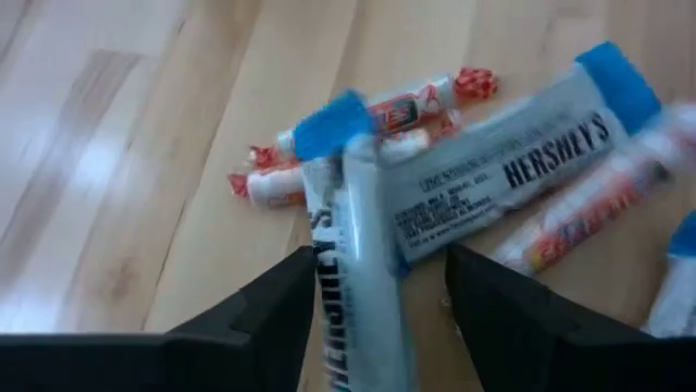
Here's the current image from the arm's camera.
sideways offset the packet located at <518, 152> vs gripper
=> 36 mm to the right to line up with the packet located at <518, 152>.
